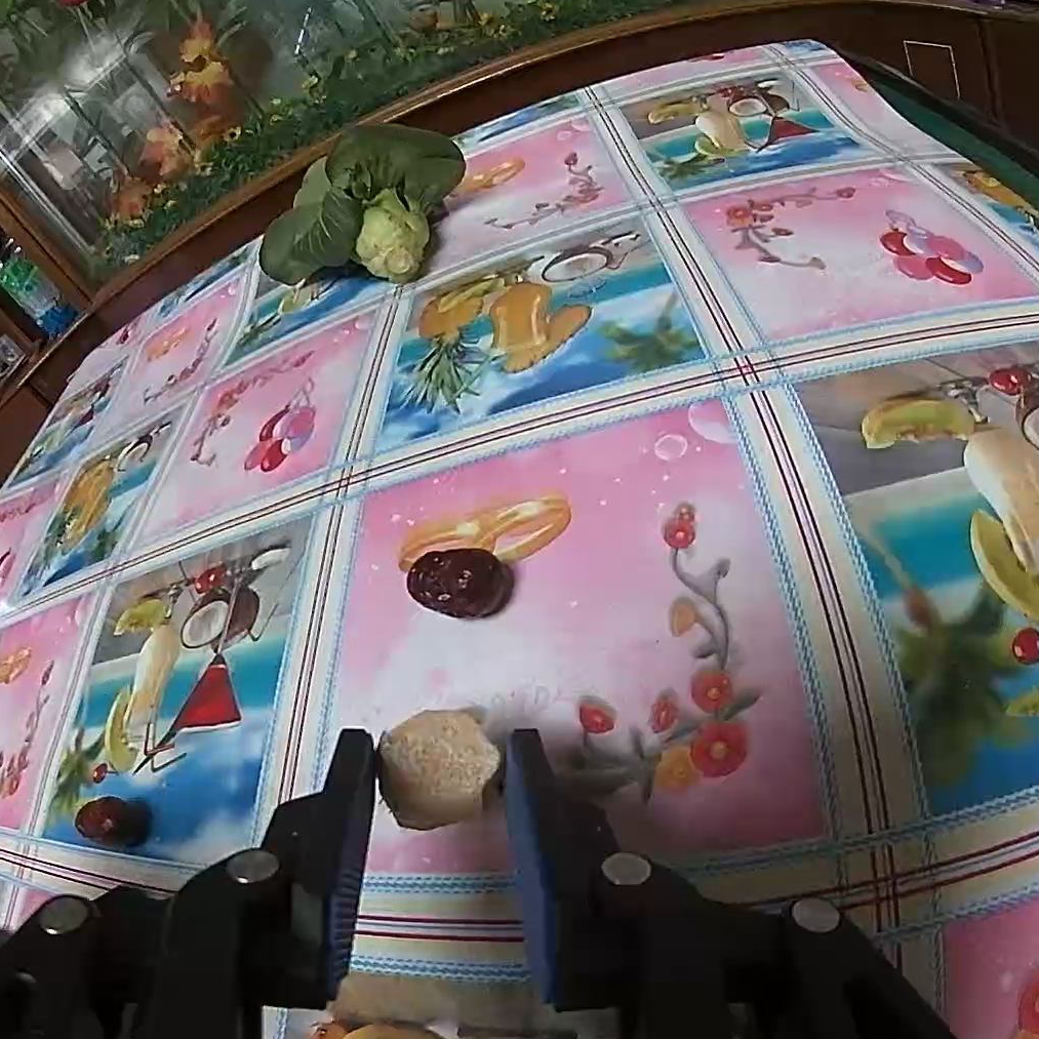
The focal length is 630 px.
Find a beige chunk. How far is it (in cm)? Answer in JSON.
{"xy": [438, 760], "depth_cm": 11.5}
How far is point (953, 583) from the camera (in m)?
0.108
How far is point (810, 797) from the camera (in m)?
0.104
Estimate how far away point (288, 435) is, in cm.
27.4
